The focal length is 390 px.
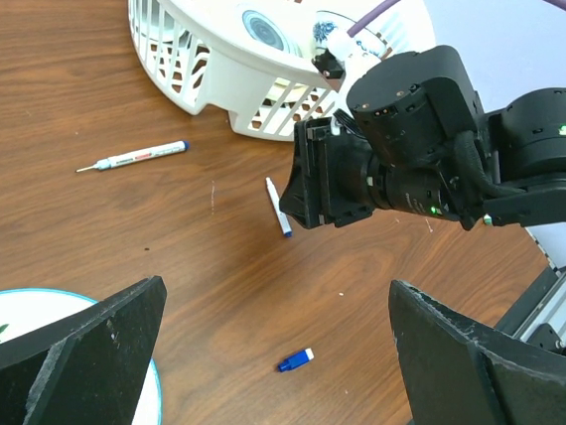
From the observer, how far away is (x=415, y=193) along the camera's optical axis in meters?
0.277

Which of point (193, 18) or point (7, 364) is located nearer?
point (7, 364)

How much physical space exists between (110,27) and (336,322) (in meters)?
0.475

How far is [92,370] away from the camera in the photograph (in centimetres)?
9.4

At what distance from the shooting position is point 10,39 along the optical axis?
451 millimetres

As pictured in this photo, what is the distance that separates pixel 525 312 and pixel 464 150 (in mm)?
495

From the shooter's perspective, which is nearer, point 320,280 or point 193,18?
point 193,18

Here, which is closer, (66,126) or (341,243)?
(66,126)

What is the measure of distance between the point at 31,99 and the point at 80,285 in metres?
0.217

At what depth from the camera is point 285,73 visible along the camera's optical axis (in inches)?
15.72

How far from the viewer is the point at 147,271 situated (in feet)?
1.281

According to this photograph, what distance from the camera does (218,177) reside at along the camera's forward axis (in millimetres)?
477

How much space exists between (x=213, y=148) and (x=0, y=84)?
23.1cm

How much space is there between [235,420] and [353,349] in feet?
0.511

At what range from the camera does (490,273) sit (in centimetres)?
60.2

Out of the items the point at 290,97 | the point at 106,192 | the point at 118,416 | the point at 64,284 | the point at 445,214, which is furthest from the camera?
the point at 290,97

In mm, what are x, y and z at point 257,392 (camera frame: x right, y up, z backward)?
(-25, -178, -378)

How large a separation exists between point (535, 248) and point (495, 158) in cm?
55.2

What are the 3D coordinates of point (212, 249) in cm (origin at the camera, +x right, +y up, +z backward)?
(-7.8, -4.1, -43.0)

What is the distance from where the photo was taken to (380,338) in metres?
0.465

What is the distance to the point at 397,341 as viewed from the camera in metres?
0.134

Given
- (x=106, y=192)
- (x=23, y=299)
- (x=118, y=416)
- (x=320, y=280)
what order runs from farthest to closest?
1. (x=320, y=280)
2. (x=106, y=192)
3. (x=23, y=299)
4. (x=118, y=416)

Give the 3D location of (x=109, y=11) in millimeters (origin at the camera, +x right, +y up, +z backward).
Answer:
(-232, 269, -529)
